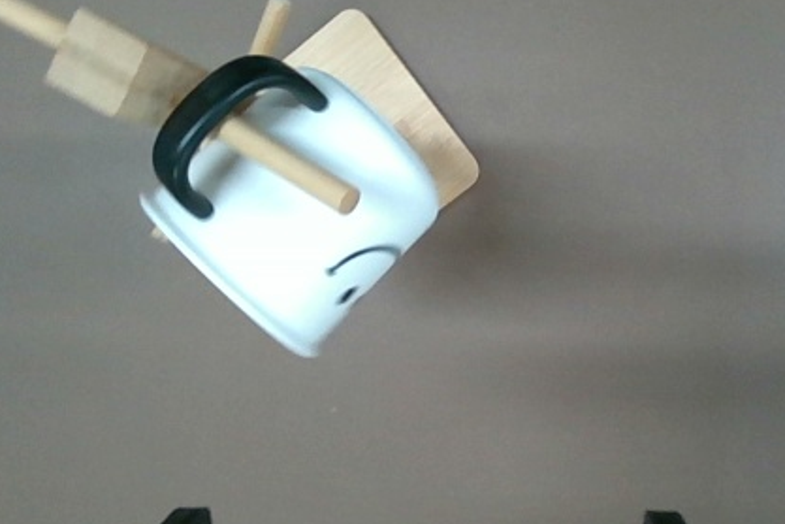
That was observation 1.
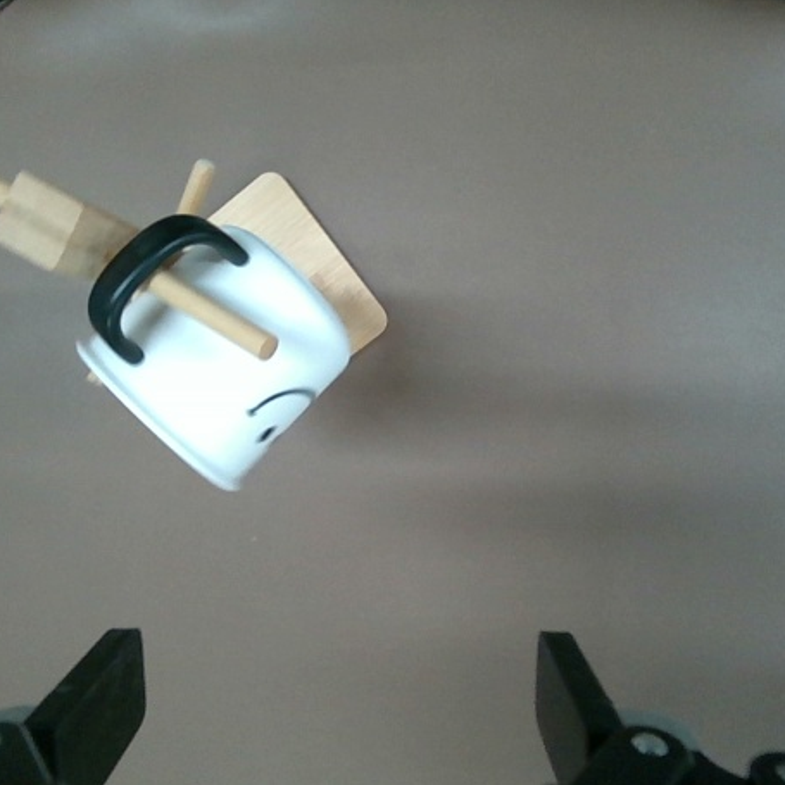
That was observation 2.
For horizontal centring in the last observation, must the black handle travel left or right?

right

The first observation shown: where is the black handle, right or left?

left

